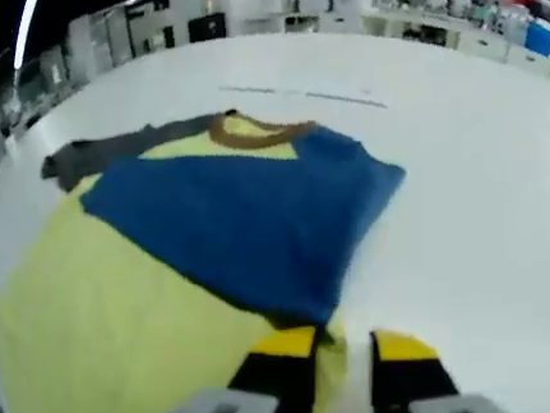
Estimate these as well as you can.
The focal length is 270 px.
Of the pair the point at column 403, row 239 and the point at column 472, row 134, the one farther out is the point at column 472, row 134.
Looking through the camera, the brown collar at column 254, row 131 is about 0.288 m away.
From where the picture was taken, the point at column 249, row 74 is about 0.481 m away.
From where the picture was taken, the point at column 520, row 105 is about 0.292 m away.
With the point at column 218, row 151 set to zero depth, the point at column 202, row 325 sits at -0.137 m.
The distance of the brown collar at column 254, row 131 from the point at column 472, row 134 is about 0.251 m.
